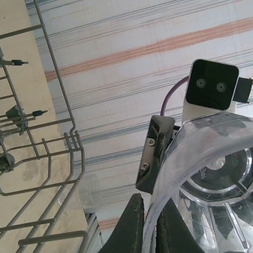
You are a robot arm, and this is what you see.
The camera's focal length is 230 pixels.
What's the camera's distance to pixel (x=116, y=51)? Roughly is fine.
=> Approx. 71 centimeters.
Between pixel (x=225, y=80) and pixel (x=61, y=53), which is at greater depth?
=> Pixel (x=61, y=53).
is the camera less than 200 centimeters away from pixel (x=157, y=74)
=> Yes.
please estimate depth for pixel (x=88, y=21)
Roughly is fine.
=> Approx. 71 centimeters.
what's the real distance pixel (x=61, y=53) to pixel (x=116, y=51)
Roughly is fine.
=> Approx. 17 centimeters.
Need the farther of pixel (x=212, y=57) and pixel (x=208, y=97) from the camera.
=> Pixel (x=212, y=57).
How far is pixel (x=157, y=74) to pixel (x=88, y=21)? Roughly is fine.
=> Approx. 27 centimeters.
